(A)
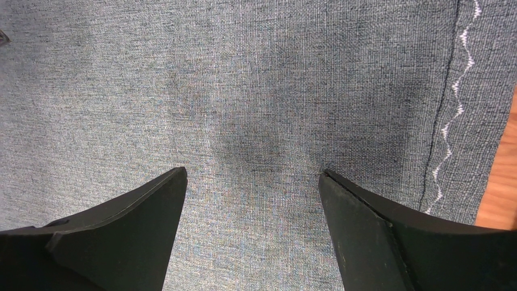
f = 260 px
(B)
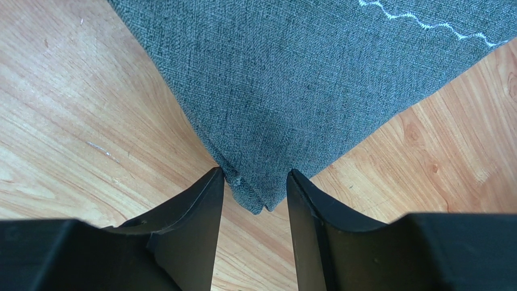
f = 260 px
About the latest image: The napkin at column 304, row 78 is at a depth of 0.15 m.
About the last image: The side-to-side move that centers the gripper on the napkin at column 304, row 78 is 0.03 m right.
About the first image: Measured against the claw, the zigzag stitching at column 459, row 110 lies right.
